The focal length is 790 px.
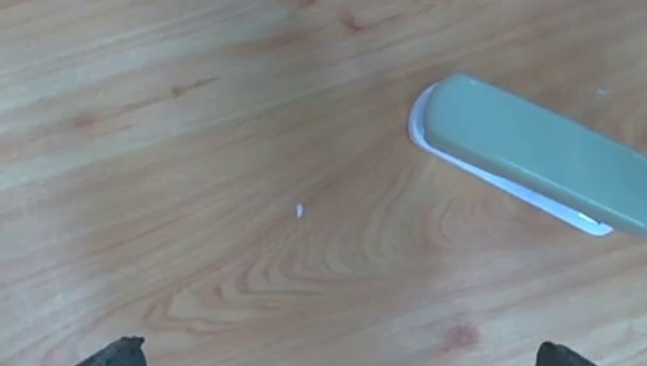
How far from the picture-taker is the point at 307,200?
32.7 cm

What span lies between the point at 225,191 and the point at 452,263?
0.102m

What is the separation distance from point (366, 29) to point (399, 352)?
0.137m

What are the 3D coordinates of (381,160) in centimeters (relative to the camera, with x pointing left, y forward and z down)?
(-2.4, 33.2, -0.9)

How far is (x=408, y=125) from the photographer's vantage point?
330 millimetres

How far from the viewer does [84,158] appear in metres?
0.310

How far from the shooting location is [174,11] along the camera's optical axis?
317 millimetres

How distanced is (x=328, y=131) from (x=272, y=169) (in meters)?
0.028

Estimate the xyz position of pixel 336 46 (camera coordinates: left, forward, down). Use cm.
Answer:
(-0.5, 32.9, -5.5)

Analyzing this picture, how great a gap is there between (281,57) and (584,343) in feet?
0.611

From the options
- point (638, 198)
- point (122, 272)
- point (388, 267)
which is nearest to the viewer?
point (638, 198)

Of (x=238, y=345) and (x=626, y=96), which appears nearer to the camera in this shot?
(x=238, y=345)

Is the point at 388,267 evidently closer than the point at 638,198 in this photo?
No

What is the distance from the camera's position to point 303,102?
326 millimetres

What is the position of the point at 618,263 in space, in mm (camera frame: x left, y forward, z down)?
(-136, 353, 37)

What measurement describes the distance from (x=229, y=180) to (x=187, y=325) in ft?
0.202

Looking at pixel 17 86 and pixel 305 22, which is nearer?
pixel 17 86

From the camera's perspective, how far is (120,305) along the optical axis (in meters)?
0.313

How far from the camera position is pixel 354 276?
0.330m

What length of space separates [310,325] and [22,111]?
14.1 cm

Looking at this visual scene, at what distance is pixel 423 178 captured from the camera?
33.6 centimetres

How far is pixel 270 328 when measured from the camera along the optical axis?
1.063 feet

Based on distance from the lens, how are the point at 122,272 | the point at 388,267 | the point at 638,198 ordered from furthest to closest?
the point at 388,267, the point at 122,272, the point at 638,198
